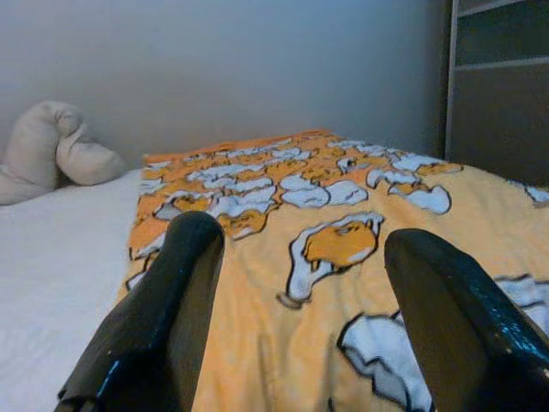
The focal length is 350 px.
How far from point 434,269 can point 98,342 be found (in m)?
0.070

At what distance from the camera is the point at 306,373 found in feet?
1.154

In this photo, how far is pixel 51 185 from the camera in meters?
1.265

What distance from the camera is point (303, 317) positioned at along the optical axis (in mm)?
398

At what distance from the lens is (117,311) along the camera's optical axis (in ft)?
0.216

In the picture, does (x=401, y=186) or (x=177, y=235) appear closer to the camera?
(x=177, y=235)

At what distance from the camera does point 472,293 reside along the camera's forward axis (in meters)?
0.068

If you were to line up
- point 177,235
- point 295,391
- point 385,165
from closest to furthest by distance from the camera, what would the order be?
point 177,235 < point 295,391 < point 385,165

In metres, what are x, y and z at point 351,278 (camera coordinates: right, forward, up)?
(0.100, 0.475, -0.095)

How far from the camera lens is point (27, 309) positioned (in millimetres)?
538

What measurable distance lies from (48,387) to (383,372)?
365 millimetres

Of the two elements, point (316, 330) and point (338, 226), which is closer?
point (316, 330)

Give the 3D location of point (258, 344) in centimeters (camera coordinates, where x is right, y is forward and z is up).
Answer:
(-2.0, 38.3, -14.9)

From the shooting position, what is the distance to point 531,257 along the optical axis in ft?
1.572

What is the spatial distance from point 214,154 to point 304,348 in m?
1.140

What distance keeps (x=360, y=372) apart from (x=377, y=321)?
0.229ft

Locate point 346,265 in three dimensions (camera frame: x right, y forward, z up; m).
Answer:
(0.098, 0.502, -0.082)

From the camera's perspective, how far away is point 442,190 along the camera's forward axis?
70.4 centimetres

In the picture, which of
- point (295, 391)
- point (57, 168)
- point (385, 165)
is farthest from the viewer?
point (57, 168)

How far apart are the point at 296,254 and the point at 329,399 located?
0.783 feet

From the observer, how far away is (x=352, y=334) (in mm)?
392

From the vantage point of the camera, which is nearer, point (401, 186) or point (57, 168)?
point (401, 186)

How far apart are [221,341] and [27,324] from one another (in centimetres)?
31.4
